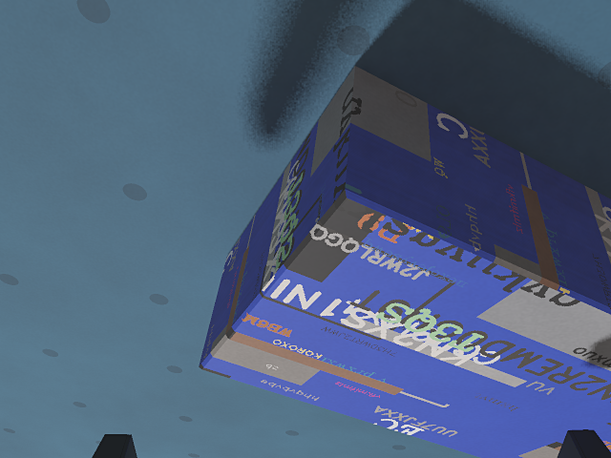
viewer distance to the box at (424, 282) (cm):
10
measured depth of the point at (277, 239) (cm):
11
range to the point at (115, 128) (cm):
13
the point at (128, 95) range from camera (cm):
12
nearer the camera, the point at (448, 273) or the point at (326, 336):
point at (448, 273)
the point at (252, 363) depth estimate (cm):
13
